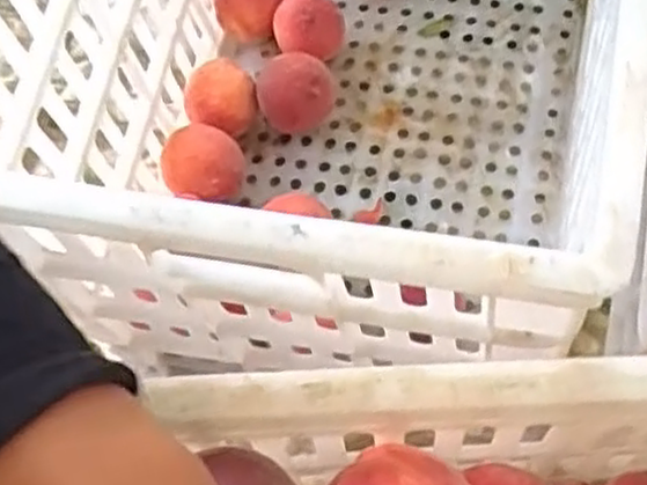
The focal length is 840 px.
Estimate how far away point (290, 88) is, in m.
0.650
